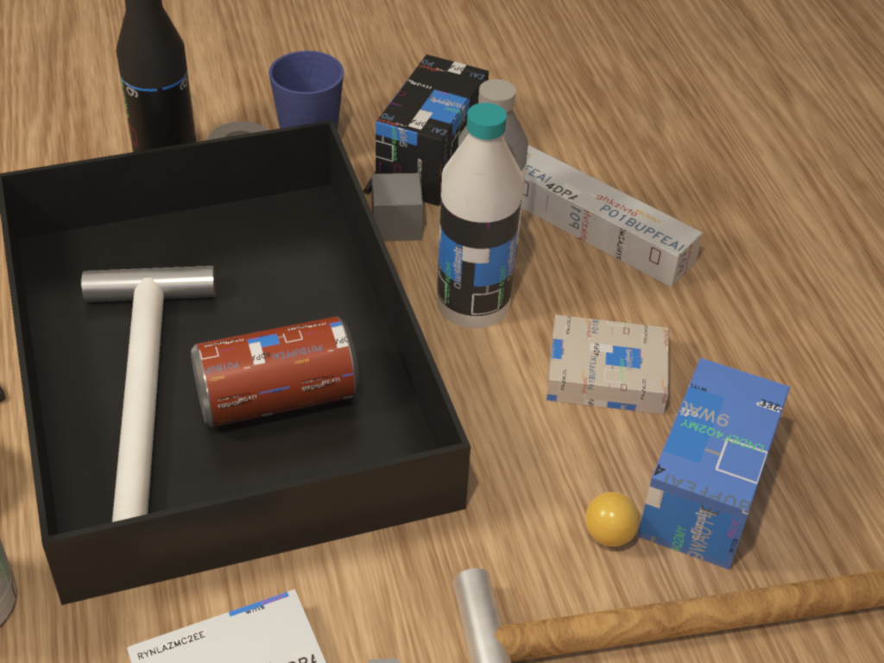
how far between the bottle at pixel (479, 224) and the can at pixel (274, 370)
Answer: 199 millimeters
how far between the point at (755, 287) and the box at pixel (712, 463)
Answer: 284 millimeters
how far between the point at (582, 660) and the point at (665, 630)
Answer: 61 millimeters
